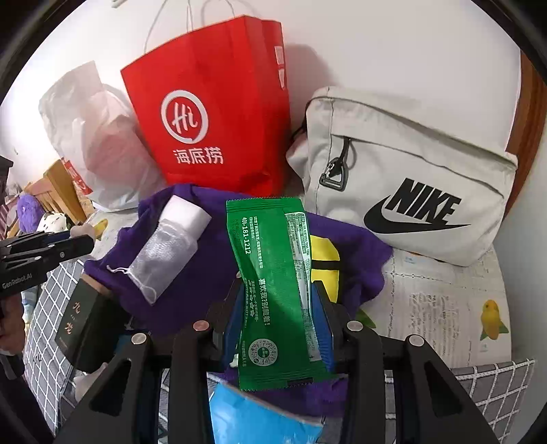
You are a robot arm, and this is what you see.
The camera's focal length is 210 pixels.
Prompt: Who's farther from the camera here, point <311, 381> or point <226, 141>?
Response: Point <226, 141> is farther.

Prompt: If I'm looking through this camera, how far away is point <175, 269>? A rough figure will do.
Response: Around 237 mm.

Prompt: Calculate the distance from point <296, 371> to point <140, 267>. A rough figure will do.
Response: roughly 249 mm

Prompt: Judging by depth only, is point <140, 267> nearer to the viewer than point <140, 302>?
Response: nope

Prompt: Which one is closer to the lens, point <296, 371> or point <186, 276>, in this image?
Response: Point <296, 371>.

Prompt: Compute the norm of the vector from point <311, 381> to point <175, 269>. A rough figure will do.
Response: Straight line: 209 mm.

